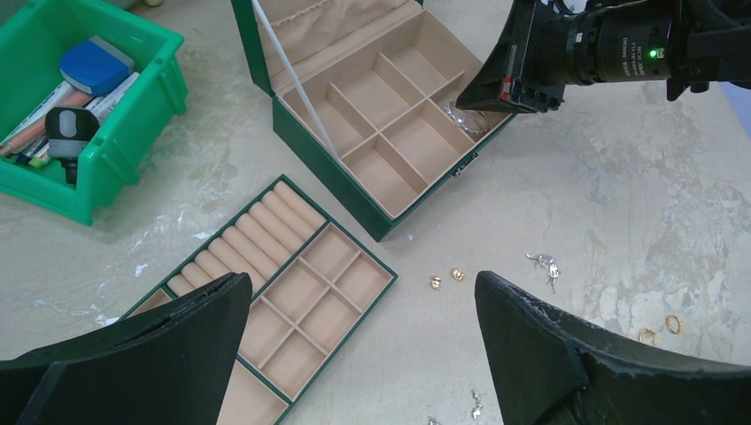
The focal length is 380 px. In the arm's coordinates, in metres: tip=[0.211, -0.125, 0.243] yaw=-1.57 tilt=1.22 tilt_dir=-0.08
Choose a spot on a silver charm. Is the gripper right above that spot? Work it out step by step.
Silver charm: at (543, 260)
Spot straight below the gripper: (316, 332)
Gap right in the picture ≈ 0.259 m
Gap up in the picture ≈ 0.086 m
Picture right, in the arm's axes = (cos(yaw), sin(yaw)) = (cos(-1.57), sin(-1.57)) = (0.001, -1.000)
Picture up, in the arm's axes = (-sin(yaw), cos(yaw)) = (1.000, 0.001)
Move = gap right × picture right + gap up × picture up = 0.259 × (0.001, -1.000) + 0.086 × (1.000, 0.001) = (0.086, -0.259) m
New position = tip + move = (0.211, -0.125) + (0.086, -0.259) = (0.297, -0.384) m
Length of the move = √(0.086² + (-0.259)²) = 0.273 m
Lined up (within 0.02 m)? 0.273 ≥ 0.02, so no
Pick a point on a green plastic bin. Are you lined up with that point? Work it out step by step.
Green plastic bin: at (53, 24)
Spot straight below the gripper: (316, 332)
Gap right in the picture ≈ -0.256 m
Gap up in the picture ≈ 0.253 m
Picture right, in the arm's axes = (cos(yaw), sin(yaw)) = (cos(-1.57), sin(-1.57)) = (0.001, -1.000)
Picture up, in the arm's axes = (-sin(yaw), cos(yaw)) = (1.000, 0.001)
Move = gap right × picture right + gap up × picture up = -0.256 × (0.001, -1.000) + 0.253 × (1.000, 0.001) = (0.253, 0.256) m
New position = tip + move = (0.211, -0.125) + (0.253, 0.256) = (0.464, 0.131) m
Length of the move = √(0.253² + 0.256²) = 0.360 m
Lined up (within 0.02 m)? 0.360 ≥ 0.02, so no
